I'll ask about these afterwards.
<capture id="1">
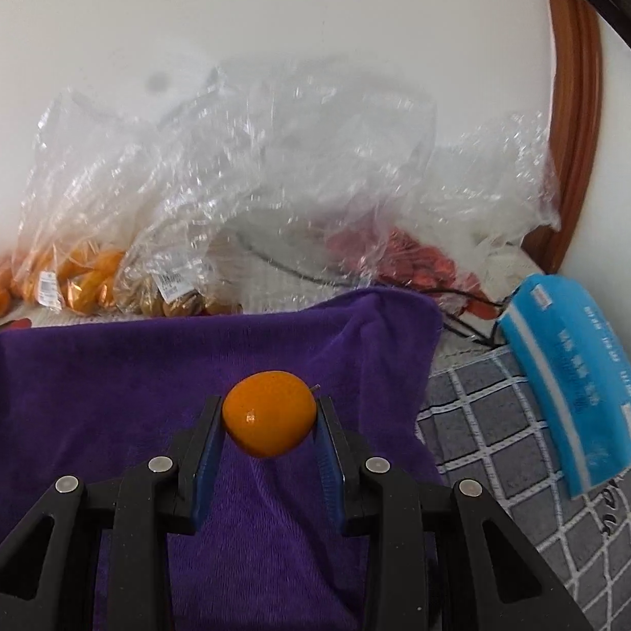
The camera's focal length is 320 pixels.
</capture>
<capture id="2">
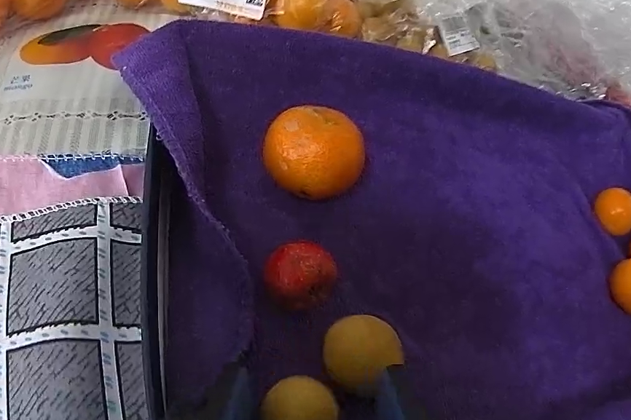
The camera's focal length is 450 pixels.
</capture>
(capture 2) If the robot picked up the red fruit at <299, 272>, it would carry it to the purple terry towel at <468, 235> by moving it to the right in the frame.
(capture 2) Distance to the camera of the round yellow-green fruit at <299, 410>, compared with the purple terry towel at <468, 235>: closer.
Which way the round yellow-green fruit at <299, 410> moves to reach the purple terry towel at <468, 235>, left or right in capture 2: right.
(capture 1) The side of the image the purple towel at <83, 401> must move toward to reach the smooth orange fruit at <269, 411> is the right.
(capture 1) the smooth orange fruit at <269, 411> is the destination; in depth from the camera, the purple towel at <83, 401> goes closer
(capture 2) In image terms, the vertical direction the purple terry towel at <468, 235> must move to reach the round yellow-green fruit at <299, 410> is down.
